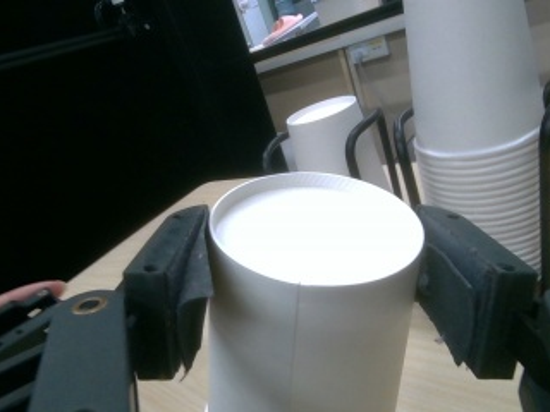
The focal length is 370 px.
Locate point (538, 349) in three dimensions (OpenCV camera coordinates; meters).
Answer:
(0.046, 0.025, 0.064)

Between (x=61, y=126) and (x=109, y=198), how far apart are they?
10.82 inches

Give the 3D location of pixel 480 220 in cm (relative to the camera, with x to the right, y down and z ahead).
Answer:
(12.1, 0.9, 21.9)

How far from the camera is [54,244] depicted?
116.6cm

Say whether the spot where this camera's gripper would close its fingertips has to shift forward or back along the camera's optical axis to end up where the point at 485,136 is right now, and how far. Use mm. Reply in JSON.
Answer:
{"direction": "forward", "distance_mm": 84}

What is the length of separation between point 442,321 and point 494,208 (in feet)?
0.511

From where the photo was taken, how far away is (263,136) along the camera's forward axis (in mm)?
1517

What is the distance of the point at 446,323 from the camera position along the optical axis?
0.083 m

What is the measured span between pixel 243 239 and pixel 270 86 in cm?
192.6

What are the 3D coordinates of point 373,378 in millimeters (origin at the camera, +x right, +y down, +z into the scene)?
(23, 39, 85)

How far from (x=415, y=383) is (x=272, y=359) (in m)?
0.174

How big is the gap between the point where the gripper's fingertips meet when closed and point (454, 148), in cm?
13.6

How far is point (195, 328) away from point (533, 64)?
217 mm

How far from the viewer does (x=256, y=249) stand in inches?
3.30

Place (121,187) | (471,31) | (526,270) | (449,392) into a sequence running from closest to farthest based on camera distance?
1. (526,270)
2. (471,31)
3. (449,392)
4. (121,187)

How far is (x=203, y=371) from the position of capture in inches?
11.23

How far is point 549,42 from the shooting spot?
1189mm

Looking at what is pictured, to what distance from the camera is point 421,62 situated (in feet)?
0.671

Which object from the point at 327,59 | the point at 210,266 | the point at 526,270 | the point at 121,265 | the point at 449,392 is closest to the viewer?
the point at 526,270

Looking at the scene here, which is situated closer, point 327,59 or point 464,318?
point 464,318

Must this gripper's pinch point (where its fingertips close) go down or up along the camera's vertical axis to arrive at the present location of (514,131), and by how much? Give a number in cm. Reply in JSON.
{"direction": "up", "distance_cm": 4.6}

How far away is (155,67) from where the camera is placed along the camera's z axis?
1.431 metres

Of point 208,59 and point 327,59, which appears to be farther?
point 327,59

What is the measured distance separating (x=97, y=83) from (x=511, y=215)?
1.378 meters

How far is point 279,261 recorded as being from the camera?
0.080 m

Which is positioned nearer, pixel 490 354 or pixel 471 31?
pixel 490 354

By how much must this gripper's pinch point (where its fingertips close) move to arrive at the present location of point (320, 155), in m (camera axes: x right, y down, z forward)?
(0.022, -0.042, 0.152)
